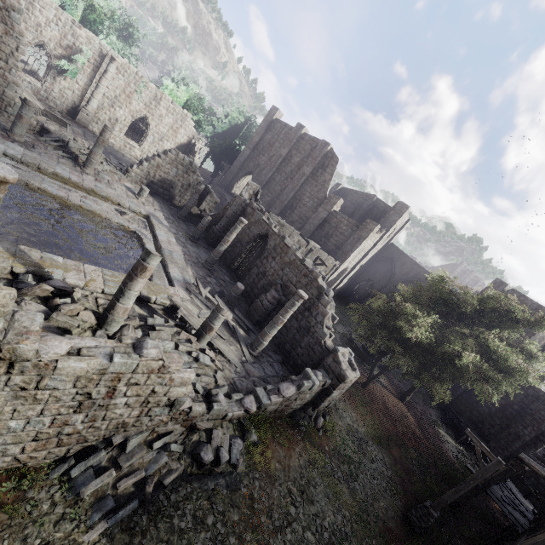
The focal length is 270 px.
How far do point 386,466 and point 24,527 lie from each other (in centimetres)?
1485

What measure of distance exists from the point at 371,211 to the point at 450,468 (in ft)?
93.6

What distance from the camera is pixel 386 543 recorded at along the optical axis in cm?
1019

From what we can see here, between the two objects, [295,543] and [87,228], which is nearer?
[295,543]

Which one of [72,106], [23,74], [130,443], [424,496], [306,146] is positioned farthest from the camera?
[306,146]

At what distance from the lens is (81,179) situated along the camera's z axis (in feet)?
50.3

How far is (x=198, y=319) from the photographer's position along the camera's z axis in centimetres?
1208

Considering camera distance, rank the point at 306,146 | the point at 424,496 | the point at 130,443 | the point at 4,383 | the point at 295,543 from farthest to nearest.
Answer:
the point at 306,146, the point at 424,496, the point at 295,543, the point at 130,443, the point at 4,383

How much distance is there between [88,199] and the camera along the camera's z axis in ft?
50.2

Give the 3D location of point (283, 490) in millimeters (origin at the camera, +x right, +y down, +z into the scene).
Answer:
(398, 7535, 9438)

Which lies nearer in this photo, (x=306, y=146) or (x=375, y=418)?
(x=375, y=418)

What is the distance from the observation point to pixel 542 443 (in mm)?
21906

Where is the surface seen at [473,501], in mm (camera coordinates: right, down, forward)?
(12553, 14304, 16984)

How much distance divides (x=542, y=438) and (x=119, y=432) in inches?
1227

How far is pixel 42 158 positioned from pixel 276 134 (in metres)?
26.1

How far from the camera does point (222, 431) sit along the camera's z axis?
9141mm

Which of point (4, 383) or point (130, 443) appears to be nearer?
point (4, 383)

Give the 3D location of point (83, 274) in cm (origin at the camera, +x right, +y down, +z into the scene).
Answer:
(-681, 8, 984)

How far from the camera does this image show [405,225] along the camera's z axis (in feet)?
113

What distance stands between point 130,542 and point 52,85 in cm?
3166

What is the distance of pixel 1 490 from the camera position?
18.0 ft

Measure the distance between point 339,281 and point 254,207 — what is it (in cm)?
1653

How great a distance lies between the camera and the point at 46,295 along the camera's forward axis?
26.4 ft
